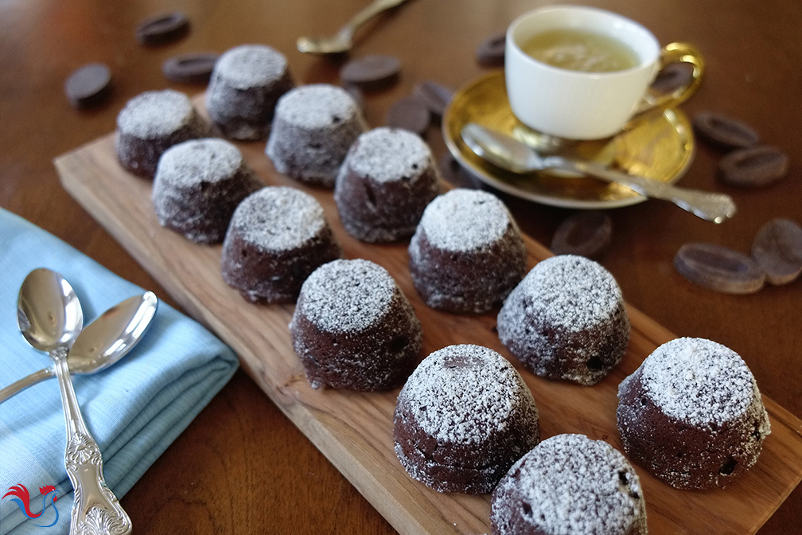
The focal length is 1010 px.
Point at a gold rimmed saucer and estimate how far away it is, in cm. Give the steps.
Pixel: (618, 152)
Endpoints: (442, 130), (686, 167)
Apparent size = √((686 − 442)² + (167 − 130)²) = 247 px
Actual size ≈ 11.0 cm
Distance from the camera = focal length × actual size ÷ apparent size = 1010 × 11.0 ÷ 247 = 45.0 cm
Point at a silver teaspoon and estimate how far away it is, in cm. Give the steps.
Pixel: (646, 188)
Endpoints: (464, 137), (733, 212)
Apparent size = √((733 − 464)² + (212 − 137)²) = 279 px
Actual size ≈ 12.0 cm
Distance from the camera = focal length × actual size ÷ apparent size = 1010 × 12.0 ÷ 279 = 43.4 cm
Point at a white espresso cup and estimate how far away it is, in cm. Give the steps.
Pixel: (588, 89)
Endpoints: (506, 78), (700, 73)
Apparent size = √((700 − 506)² + (78 − 73)²) = 194 px
Actual size ≈ 8.3 cm
Distance from the camera = focal length × actual size ÷ apparent size = 1010 × 8.3 ÷ 194 = 43.2 cm
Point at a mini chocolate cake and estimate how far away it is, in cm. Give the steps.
Pixel: (693, 415)
Endpoints: (643, 361), (745, 469)
Apparent size = √((745 − 643)² + (469 − 361)²) = 149 px
Actual size ≈ 4.9 cm
Distance from the camera = focal length × actual size ÷ apparent size = 1010 × 4.9 ÷ 149 = 33.2 cm
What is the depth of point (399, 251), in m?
0.41
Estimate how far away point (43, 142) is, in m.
0.47
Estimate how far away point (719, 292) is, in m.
0.41
